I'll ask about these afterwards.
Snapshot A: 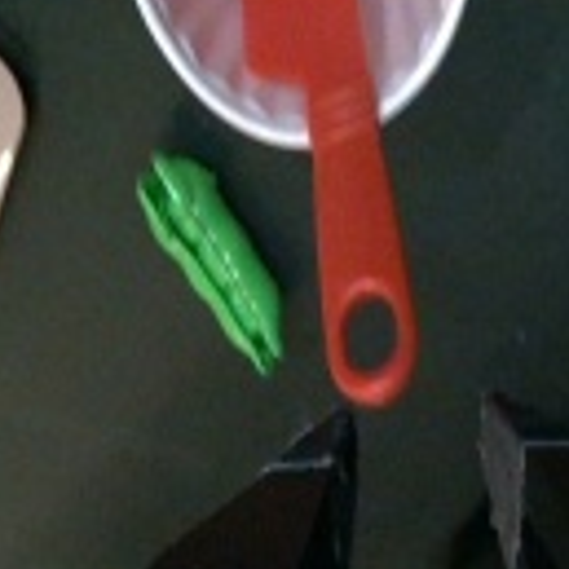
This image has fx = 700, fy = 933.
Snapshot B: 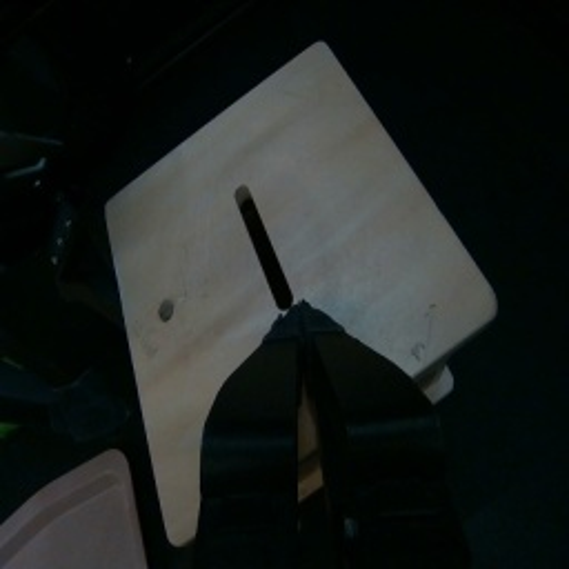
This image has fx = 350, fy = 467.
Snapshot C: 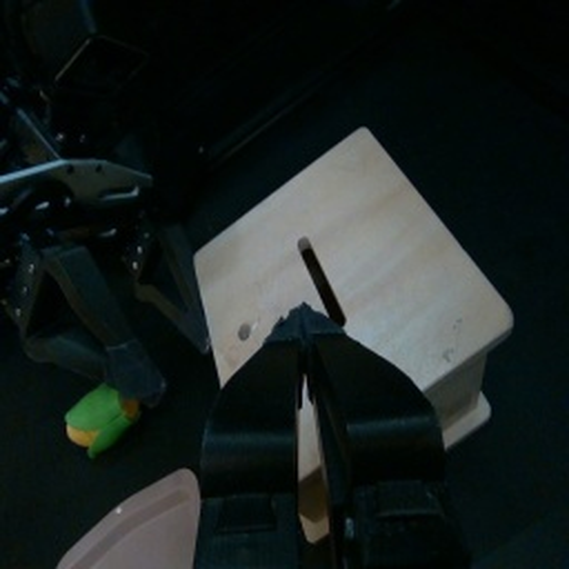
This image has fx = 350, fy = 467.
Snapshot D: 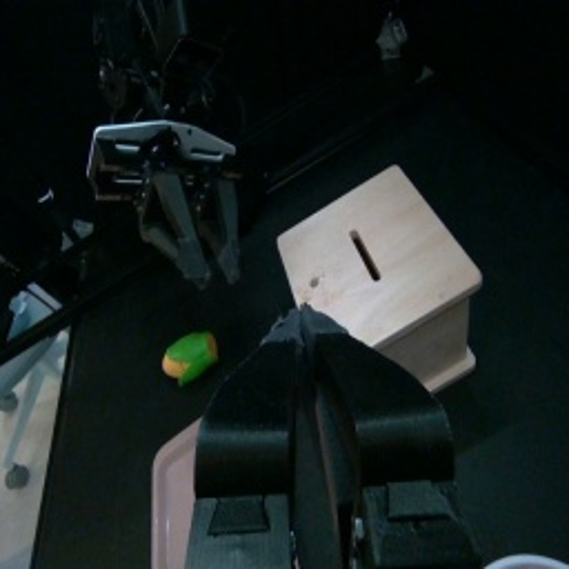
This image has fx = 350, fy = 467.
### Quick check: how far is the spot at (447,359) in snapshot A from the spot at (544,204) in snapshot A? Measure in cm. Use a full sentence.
A string stretched from the spot at (447,359) in snapshot A to the spot at (544,204) in snapshot A would measure 8.0 centimetres.

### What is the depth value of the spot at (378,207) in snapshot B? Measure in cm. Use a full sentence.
The spot at (378,207) in snapshot B has a depth from the camera of 16.3 centimetres.

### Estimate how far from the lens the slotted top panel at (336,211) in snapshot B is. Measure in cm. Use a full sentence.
From where the picture was taken, the slotted top panel at (336,211) in snapshot B is about 16.8 centimetres away.

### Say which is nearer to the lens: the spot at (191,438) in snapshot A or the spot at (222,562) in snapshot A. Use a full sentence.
Of the spot at (191,438) in snapshot A and the spot at (222,562) in snapshot A, nearest the camera position is the spot at (222,562) in snapshot A.

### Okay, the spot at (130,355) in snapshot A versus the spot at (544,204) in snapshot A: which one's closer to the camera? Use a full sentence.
Looking at the spot at (130,355) in snapshot A and the spot at (544,204) in snapshot A, the camera sits closer to the spot at (544,204) in snapshot A.

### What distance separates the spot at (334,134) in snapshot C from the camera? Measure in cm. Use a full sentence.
The photo places the spot at (334,134) in snapshot C at a depth of 44.7 centimetres.

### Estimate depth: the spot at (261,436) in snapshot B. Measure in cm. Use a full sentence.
The distance between the lens and the spot at (261,436) in snapshot B is 7.3 centimetres.

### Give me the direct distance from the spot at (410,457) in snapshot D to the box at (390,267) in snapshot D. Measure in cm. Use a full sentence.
The segment joining the spot at (410,457) in snapshot D and the box at (390,267) in snapshot D has a length of 26.5 centimetres.

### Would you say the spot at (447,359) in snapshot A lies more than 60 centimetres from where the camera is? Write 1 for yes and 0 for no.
0

